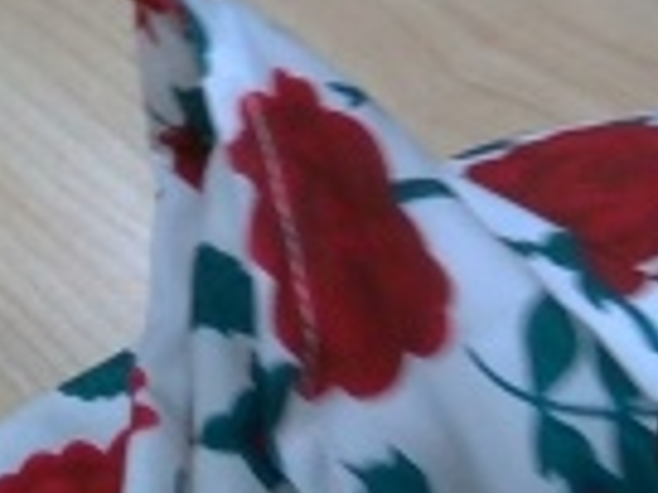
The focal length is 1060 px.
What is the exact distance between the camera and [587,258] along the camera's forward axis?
7.00 inches

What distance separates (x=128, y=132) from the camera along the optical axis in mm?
238

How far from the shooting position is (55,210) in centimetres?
22.2

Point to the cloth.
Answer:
(316, 461)

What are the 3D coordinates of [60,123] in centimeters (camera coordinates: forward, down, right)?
(23.9, -2.9, -6.3)

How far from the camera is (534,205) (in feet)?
0.614

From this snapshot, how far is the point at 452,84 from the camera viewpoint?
25.4cm

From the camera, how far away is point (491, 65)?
259 millimetres

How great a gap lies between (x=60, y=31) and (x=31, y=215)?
0.205ft

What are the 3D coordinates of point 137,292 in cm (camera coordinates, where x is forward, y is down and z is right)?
(20.9, 0.9, -3.9)

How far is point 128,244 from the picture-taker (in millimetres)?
218

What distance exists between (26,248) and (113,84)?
54 millimetres

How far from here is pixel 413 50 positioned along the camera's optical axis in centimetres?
26.1
